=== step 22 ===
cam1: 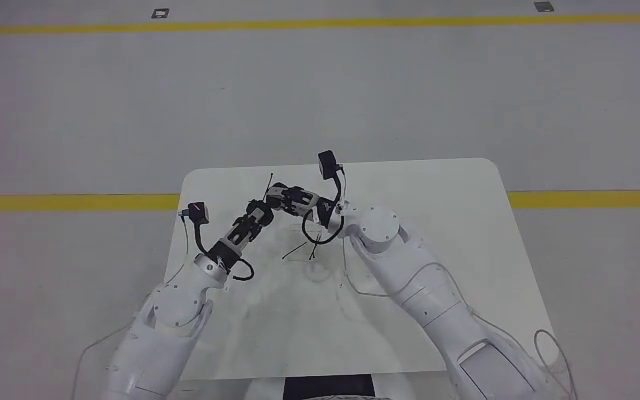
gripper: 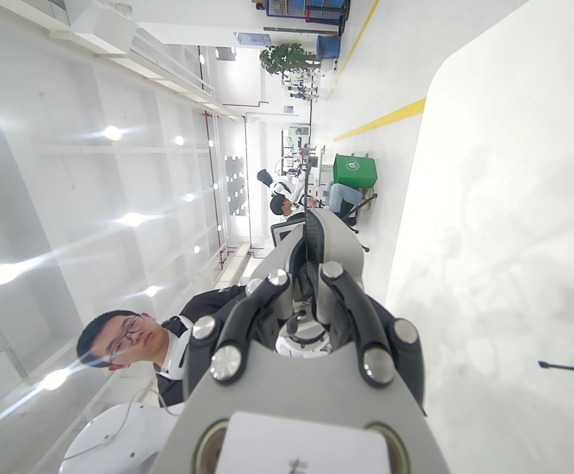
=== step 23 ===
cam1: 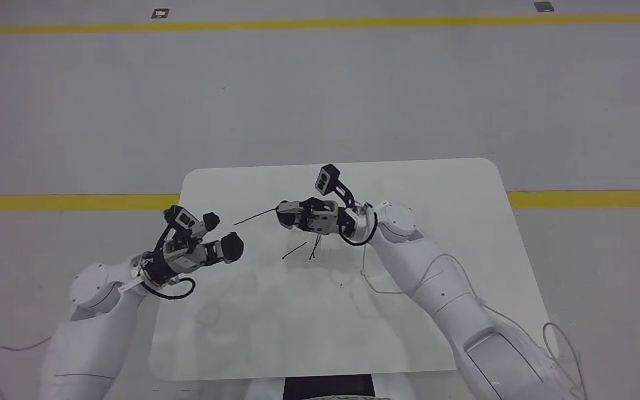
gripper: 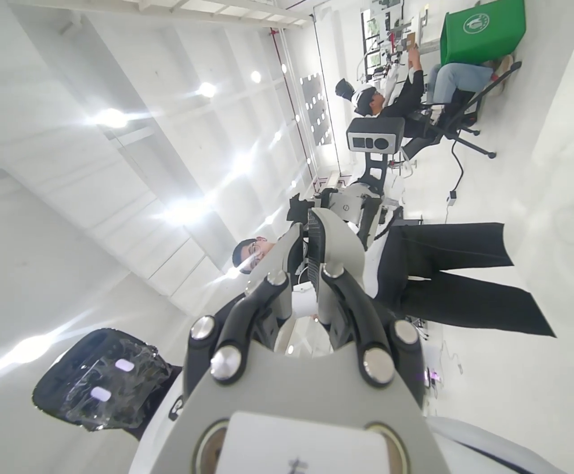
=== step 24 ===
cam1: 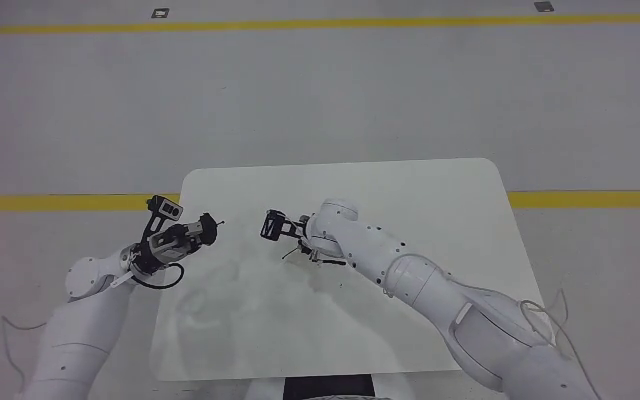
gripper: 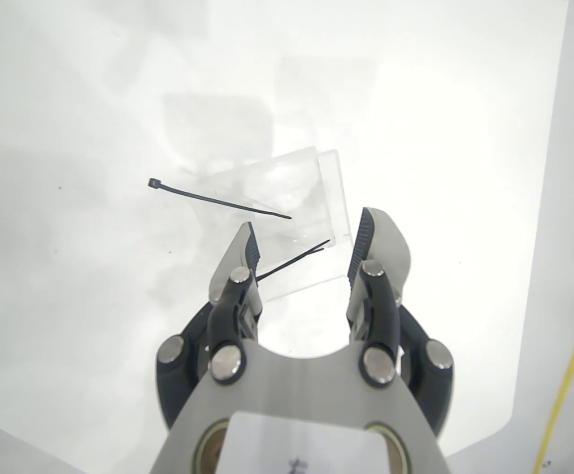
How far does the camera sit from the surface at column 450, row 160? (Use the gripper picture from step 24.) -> 0.6 ft.
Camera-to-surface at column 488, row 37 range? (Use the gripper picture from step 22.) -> 0.9 ft.
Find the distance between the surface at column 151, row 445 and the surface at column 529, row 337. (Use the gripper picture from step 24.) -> 1.8 ft.
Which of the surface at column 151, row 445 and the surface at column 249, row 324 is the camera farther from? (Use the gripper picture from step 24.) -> The surface at column 151, row 445.
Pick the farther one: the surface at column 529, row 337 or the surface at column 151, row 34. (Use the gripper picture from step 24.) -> The surface at column 529, row 337.
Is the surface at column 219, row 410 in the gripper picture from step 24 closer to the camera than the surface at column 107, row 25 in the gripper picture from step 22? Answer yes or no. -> Yes.
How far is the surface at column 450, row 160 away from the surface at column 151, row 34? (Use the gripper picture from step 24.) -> 0.8 ft.
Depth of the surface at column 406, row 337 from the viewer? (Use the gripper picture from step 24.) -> 0.2 ft.
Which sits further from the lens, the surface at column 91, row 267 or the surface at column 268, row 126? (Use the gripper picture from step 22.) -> The surface at column 268, row 126.
